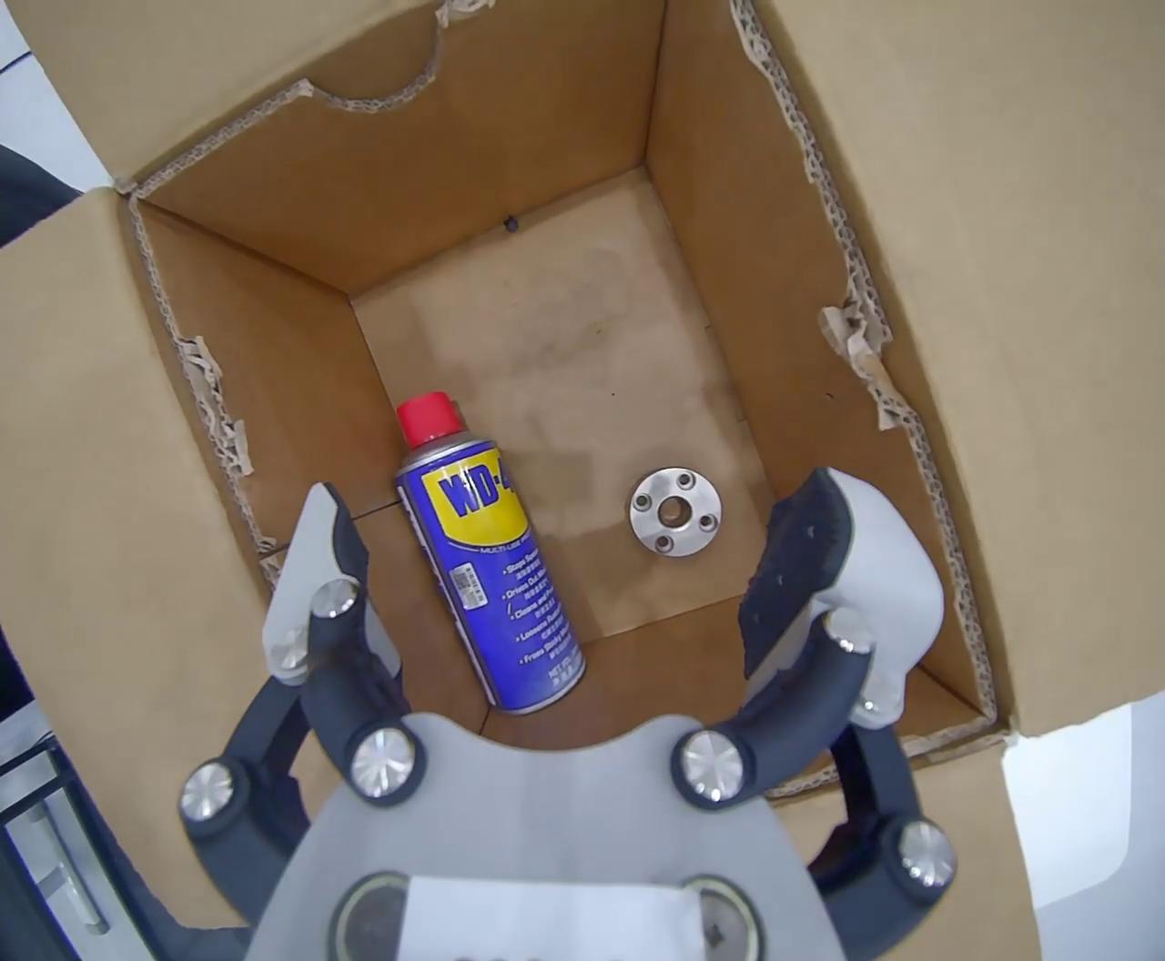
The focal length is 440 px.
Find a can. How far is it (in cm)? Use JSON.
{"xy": [493, 564], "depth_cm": 24.4}
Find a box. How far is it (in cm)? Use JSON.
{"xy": [508, 180], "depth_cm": 23.8}
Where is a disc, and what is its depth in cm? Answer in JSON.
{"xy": [676, 511], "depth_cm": 28.2}
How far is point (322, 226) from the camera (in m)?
0.215
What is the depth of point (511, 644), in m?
0.246
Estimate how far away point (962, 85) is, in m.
0.111
